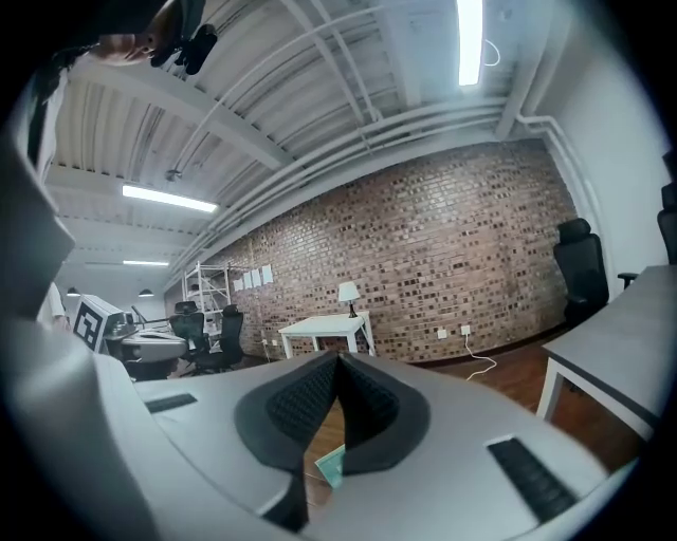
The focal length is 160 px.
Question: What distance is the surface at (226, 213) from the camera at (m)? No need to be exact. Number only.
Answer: 2.1

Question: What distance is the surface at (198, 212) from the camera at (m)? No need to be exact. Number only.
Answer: 2.3

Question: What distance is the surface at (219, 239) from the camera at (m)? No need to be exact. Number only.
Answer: 3.0

